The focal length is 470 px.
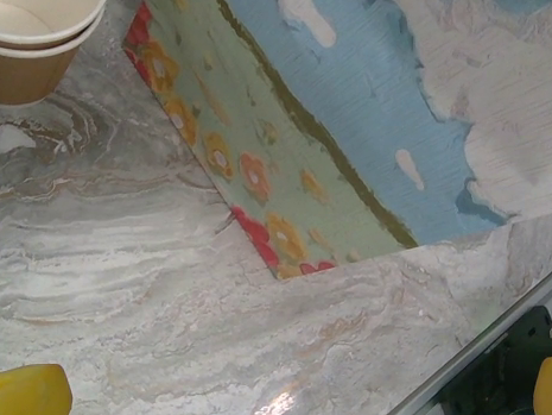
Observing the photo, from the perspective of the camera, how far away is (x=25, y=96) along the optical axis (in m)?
0.280

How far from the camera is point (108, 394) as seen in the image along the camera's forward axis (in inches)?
11.15

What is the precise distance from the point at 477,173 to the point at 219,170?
7.72 inches

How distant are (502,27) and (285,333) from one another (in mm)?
262

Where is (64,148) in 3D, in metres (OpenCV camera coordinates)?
(-0.137, -0.038, 0.306)

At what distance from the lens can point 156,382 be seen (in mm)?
299

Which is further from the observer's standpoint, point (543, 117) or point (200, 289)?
point (200, 289)

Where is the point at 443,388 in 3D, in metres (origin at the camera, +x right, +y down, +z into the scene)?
(0.154, 0.166, 0.420)

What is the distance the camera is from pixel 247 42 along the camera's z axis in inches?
9.77

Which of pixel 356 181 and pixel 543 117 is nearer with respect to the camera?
pixel 543 117

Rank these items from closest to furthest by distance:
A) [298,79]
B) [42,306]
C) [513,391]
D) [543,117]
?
[543,117]
[298,79]
[42,306]
[513,391]

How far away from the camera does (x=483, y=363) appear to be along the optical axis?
44.3 centimetres

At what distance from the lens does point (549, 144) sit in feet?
0.531

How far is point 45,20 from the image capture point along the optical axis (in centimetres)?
29.5

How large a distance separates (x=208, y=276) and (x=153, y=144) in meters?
0.102

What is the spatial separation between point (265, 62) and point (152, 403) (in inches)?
8.58

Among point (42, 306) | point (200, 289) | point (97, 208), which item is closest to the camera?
point (42, 306)

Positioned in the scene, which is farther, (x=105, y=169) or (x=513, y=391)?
(x=513, y=391)

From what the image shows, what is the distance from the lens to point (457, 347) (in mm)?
442

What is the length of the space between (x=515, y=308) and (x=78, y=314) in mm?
443

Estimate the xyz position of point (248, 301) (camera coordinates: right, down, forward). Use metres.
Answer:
(-0.020, 0.069, 0.345)

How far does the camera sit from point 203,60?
0.285 meters

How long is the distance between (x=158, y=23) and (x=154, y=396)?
23.8cm
